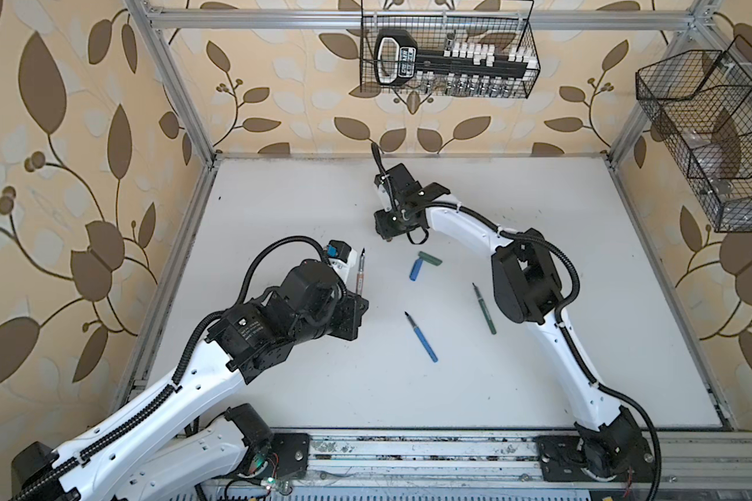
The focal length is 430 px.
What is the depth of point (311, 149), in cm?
125.2
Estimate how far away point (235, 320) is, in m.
0.523
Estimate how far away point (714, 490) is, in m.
0.760
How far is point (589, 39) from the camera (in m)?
0.985
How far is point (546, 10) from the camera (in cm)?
92.6
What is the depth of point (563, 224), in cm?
108.2
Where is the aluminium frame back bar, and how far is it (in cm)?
(155, 18), 93.0 cm
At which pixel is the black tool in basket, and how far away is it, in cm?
(398, 58), 84.6 cm
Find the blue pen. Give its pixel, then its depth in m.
(422, 338), 0.885 m
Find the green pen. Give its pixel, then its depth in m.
(494, 331), 0.899 m
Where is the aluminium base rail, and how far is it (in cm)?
(565, 463), 74.1 cm
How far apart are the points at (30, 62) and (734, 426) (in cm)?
138.9
